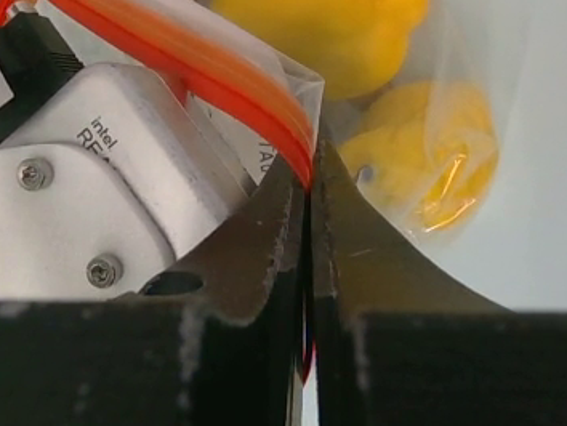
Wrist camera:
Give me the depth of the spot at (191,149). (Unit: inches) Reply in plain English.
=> The spot at (191,149) appears at a camera distance of 5.0 inches.
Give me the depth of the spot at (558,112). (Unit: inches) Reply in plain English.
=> The spot at (558,112) appears at a camera distance of 11.9 inches.
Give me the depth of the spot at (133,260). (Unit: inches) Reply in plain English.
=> The spot at (133,260) appears at a camera distance of 4.9 inches.
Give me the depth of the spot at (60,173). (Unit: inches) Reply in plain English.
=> The spot at (60,173) appears at a camera distance of 5.0 inches.
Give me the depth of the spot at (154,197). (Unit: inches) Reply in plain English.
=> The spot at (154,197) appears at a camera distance of 4.9 inches.
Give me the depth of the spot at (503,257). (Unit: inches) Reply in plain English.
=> The spot at (503,257) appears at a camera distance of 12.2 inches.
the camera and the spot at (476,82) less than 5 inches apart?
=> No
